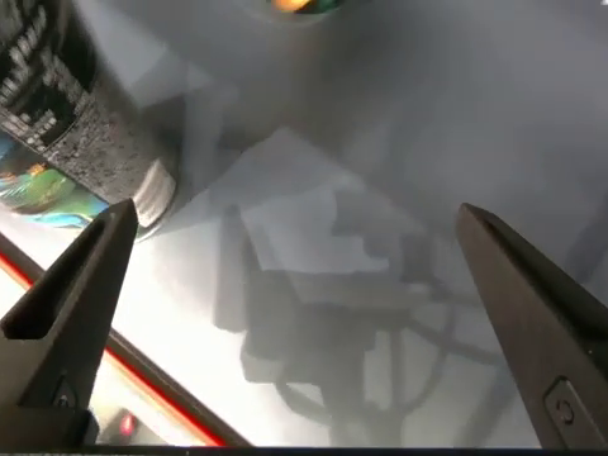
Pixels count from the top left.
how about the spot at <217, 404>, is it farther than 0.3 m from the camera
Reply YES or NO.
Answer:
NO
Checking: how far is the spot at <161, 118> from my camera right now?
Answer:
0.229 m
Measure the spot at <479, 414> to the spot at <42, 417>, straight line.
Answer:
0.200 m
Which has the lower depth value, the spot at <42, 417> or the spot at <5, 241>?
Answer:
the spot at <42, 417>
